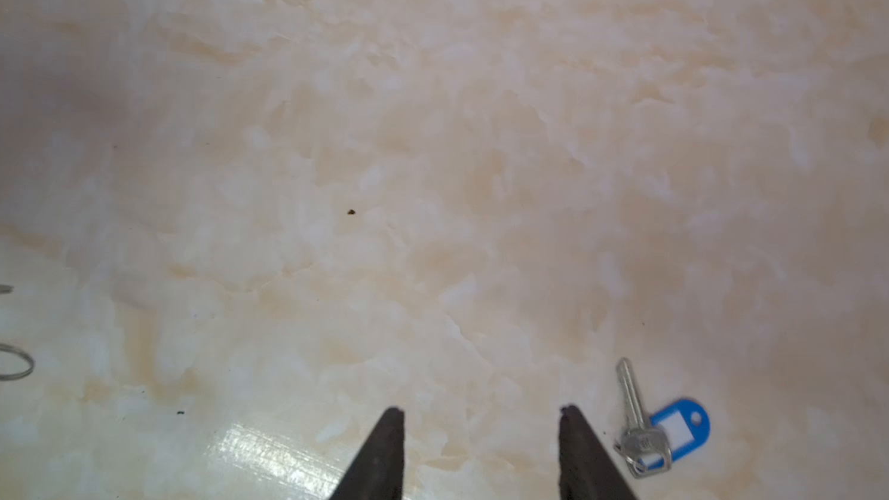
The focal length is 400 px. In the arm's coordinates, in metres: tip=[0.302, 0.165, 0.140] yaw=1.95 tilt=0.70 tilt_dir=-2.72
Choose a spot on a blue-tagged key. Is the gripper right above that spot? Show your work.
Blue-tagged key: pixel (644, 427)
Going straight down, the gripper lands at: (483, 357)
Offset right in the picture ≈ 0.085 m
Offset up in the picture ≈ -0.033 m
Picture right, in the arm's axes = (cos(yaw), sin(yaw)) = (cos(1.95), sin(1.95)) = (-0.370, 0.929)
Picture up, in the arm's axes = (-sin(yaw), cos(yaw)) = (-0.929, -0.370)
Move = offset right * picture right + offset up * picture up = 0.085 * (-0.370, 0.929) + (-0.033) * (-0.929, -0.370) = (-0.001, 0.091) m
Target = tip + move = (0.302, 0.165) + (-0.001, 0.091) = (0.301, 0.256) m
Length of the move = sqrt((-0.001)^2 + 0.091^2) = 0.091 m
Lined up (within 0.02 m)? 0.091 >= 0.02, so no
